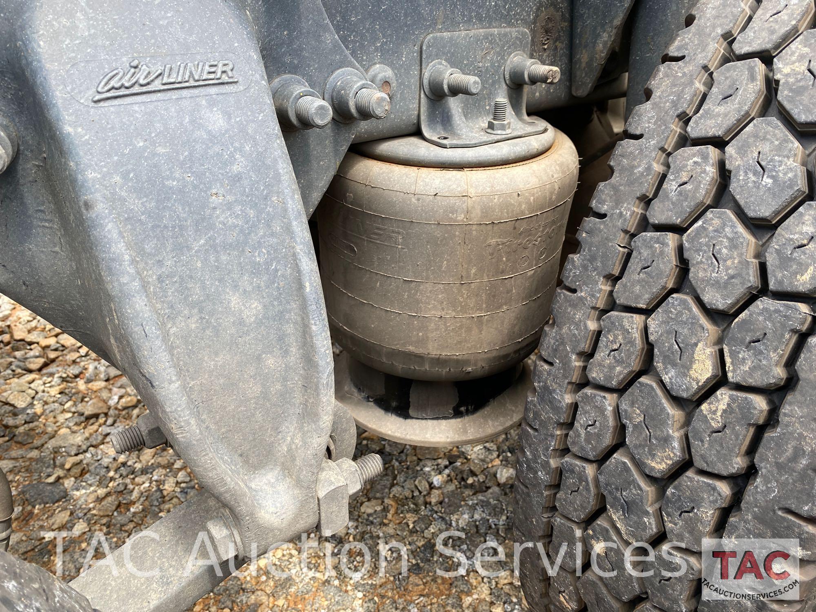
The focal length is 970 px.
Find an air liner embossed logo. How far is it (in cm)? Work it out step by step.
Position in the image: (155, 78)
Endpoints: (65, 83), (249, 70)
Size in the image = sqrt((249 - 65)^2 + (83 - 70)^2) = 184 px
Actual size ≈ 13.4 cm
Depth = focal length * actual size / size in the image = 970 * 13.4 / 184 = 70.6 cm
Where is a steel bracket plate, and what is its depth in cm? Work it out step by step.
Position in the image: (480, 106)
Endpoints: (463, 145), (488, 29)
Size in the image = sqrt((488 - 463)^2 + (145 - 29)^2) = 119 px
Actual size ≈ 12.2 cm
Depth = focal length * actual size / size in the image = 970 * 12.2 / 119 = 99.4 cm
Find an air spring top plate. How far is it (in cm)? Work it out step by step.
Position in the image: (457, 155)
Endpoints: (355, 151), (551, 145)
Size in the image = sqrt((551 - 355)^2 + (151 - 145)^2) = 196 px
Actual size ≈ 19.8 cm
Depth = focal length * actual size / size in the image = 970 * 19.8 / 196 = 98.0 cm
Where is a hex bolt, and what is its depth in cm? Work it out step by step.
Position in the image: (355, 97)
Endpoints: (326, 82), (387, 113)
Size in the image = sqrt((387 - 326)^2 + (113 - 82)^2) = 68 px
Actual size ≈ 6.0 cm
Depth = focal length * actual size / size in the image = 970 * 6.0 / 68 = 85.6 cm
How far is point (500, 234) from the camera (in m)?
0.992
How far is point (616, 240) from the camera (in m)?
0.871
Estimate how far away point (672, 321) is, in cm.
81.9
